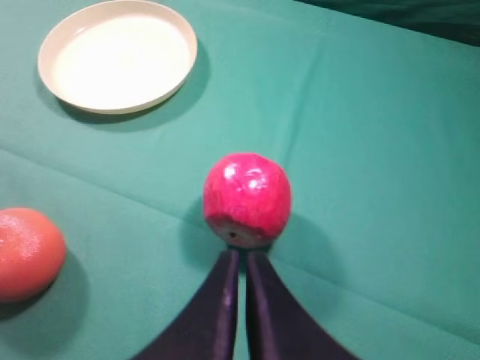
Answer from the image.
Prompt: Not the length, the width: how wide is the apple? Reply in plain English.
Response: It measures about 7.2 cm.

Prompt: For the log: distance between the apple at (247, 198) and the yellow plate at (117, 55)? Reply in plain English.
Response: I get 28.6 cm.

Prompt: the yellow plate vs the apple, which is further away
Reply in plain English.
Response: I'd go with the yellow plate.

